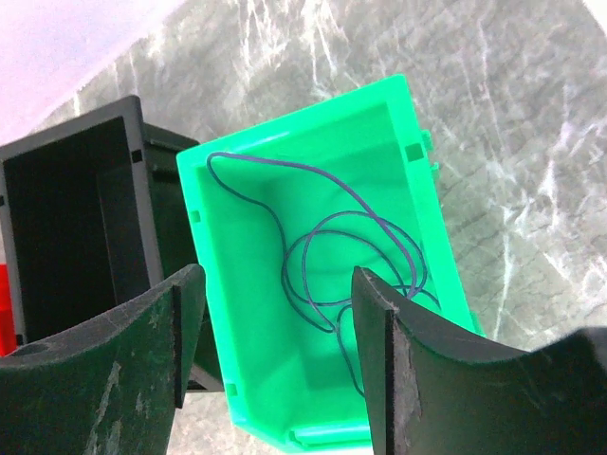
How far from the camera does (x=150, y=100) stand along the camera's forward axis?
1.024 feet

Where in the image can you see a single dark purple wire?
(345, 233)

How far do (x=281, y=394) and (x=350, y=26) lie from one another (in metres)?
0.231

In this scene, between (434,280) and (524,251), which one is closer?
(434,280)

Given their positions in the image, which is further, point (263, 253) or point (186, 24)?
point (186, 24)

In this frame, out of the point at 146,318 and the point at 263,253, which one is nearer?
the point at 146,318

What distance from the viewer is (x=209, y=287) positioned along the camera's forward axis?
20.7 centimetres

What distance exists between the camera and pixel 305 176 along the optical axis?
0.884 feet

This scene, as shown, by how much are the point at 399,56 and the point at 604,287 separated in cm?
17.3

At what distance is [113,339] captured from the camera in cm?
8.1

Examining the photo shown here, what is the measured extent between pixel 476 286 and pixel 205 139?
0.206 metres

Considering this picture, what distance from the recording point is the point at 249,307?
225mm

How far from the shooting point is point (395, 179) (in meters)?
0.251

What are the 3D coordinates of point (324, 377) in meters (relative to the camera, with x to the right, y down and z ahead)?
(0.014, 0.097, 0.266)

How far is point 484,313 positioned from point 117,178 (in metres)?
0.277

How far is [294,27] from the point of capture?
27.5cm

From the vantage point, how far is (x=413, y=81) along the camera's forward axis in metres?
0.251

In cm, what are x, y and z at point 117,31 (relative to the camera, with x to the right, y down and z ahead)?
(-14.0, -14.7, 30.3)
